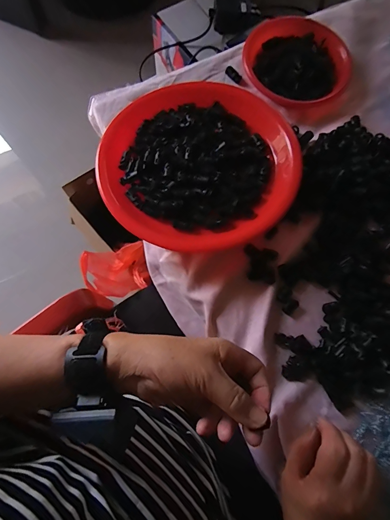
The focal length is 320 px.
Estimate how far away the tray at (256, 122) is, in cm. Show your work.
Edge pixels: (95, 166), (301, 166)
Real span: about 27.8 cm
Span in pixels = 301 - 95 = 206 px
Distance = focal length * real span / span in pixels = 320 * 27.8 / 206 = 43.2 cm
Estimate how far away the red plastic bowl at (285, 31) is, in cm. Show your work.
Edge pixels: (242, 62), (351, 63)
Real span: about 16.6 cm
Span in pixels = sqrt((351 - 242)^2 + (63 - 62)^2) = 109 px
Distance = focal length * real span / span in pixels = 320 * 16.6 / 109 = 48.7 cm
